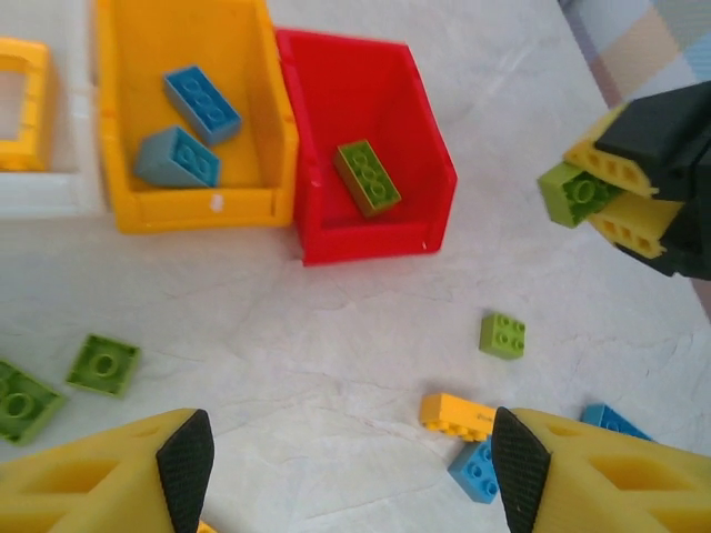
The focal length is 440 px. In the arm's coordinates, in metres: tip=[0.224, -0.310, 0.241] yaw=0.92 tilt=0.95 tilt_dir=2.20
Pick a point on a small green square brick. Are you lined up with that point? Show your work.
Small green square brick: pixel (503, 334)
Spot straight below the gripper: (224, 459)
Gap right in the image ≈ 0.214 m
Gap up in the image ≈ 0.097 m
Image right, in the arm's axes = (cos(yaw), sin(yaw)) = (cos(0.92), sin(0.92)) = (0.606, 0.796)
Image up, in the arm's axes = (-sin(yaw), cos(yaw)) = (-0.796, 0.606)
Move = gap right × image right + gap up × image up = 0.214 × (0.606, 0.796) + 0.097 × (-0.796, 0.606) = (0.052, 0.229) m
New position = tip + move = (0.224, -0.310) + (0.052, 0.229) = (0.276, -0.081) m
Length of the move = √(0.052² + 0.229²) = 0.235 m
Lined up (within 0.02 m)? 0.235 ≥ 0.02, so no
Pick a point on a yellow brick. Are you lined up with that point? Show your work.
Yellow brick: pixel (458, 413)
Spot straight below the gripper: (224, 459)
Gap right in the image ≈ 0.157 m
Gap up in the image ≈ 0.030 m
Image right, in the arm's axes = (cos(yaw), sin(yaw)) = (cos(0.92), sin(0.92)) = (0.606, 0.796)
Image up, in the arm's axes = (-sin(yaw), cos(yaw)) = (-0.796, 0.606)
Move = gap right × image right + gap up × image up = 0.157 × (0.606, 0.796) + 0.030 × (-0.796, 0.606) = (0.071, 0.143) m
New position = tip + move = (0.224, -0.310) + (0.071, 0.143) = (0.295, -0.167) m
Length of the move = √(0.071² + 0.143²) = 0.160 m
Lined up (within 0.02 m)? 0.160 ≥ 0.02, so no
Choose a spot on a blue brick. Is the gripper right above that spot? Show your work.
Blue brick: pixel (478, 466)
Spot straight below the gripper: (224, 459)
Gap right in the image ≈ 0.176 m
Gap up in the image ≈ -0.005 m
Image right, in the arm's axes = (cos(yaw), sin(yaw)) = (cos(0.92), sin(0.92)) = (0.606, 0.796)
Image up, in the arm's axes = (-sin(yaw), cos(yaw)) = (-0.796, 0.606)
Move = gap right × image right + gap up × image up = 0.176 × (0.606, 0.796) + (-0.005) × (-0.796, 0.606) = (0.111, 0.137) m
New position = tip + move = (0.224, -0.310) + (0.111, 0.137) = (0.335, -0.173) m
Length of the move = √(0.111² + 0.137²) = 0.176 m
Lined up (within 0.02 m)? 0.176 ≥ 0.02, so no
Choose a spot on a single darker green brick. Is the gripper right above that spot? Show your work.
Single darker green brick: pixel (368, 176)
Spot straight below the gripper: (224, 459)
Gap right in the image ≈ 0.094 m
Gap up in the image ≈ 0.230 m
Image right, in the arm's axes = (cos(yaw), sin(yaw)) = (cos(0.92), sin(0.92)) = (0.606, 0.796)
Image up, in the arm's axes = (-sin(yaw), cos(yaw)) = (-0.796, 0.606)
Move = gap right × image right + gap up × image up = 0.094 × (0.606, 0.796) + 0.230 × (-0.796, 0.606) = (-0.126, 0.214) m
New position = tip + move = (0.224, -0.310) + (-0.126, 0.214) = (0.098, -0.096) m
Length of the move = √((-0.126)² + 0.214²) = 0.248 m
Lined up (within 0.02 m)? 0.248 ≥ 0.02, so no
